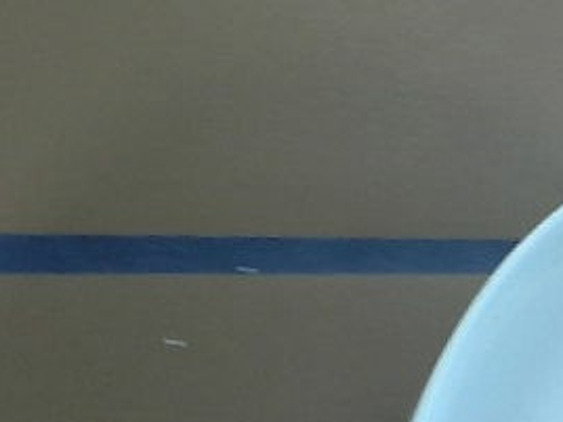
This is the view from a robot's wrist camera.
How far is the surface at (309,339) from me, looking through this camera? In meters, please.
Around 0.231 meters.
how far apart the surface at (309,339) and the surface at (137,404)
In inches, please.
approx 1.6 inches
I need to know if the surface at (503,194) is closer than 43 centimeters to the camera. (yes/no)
Yes.
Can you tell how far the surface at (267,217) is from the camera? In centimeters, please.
23.5 centimeters from the camera.
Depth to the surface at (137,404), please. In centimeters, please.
The camera is 22.0 centimeters from the surface at (137,404).
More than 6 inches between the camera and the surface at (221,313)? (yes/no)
Yes.
